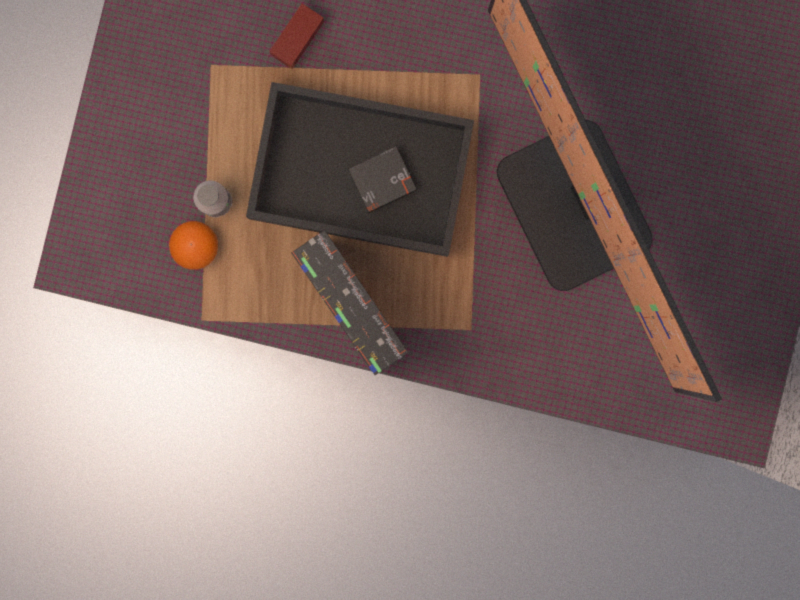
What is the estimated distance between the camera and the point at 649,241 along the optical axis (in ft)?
10.051

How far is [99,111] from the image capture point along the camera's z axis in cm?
307.1

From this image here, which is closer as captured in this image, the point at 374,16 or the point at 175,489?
the point at 374,16

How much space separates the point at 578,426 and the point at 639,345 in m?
0.630

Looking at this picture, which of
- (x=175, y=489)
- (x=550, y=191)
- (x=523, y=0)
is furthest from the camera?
(x=175, y=489)

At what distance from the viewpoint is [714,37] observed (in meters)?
3.078

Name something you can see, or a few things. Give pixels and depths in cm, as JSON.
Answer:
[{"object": "bottle", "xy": [212, 199], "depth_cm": 292.6}, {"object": "monitor", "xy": [591, 196], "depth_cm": 278.4}]

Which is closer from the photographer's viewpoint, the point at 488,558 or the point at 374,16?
the point at 374,16

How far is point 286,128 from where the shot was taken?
10.067 ft

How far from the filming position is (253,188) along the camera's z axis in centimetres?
299.5

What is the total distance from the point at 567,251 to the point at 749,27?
17.00 inches

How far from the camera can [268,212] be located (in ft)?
10.062

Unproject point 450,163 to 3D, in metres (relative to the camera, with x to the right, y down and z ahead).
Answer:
(0.075, -0.203, 3.069)

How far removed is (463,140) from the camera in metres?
2.998

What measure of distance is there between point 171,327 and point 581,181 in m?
1.106

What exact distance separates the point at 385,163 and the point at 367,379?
72.5 centimetres

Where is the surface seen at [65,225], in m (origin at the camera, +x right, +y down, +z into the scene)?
(-0.497, -0.111, 3.068)

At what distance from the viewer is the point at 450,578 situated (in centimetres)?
367.6
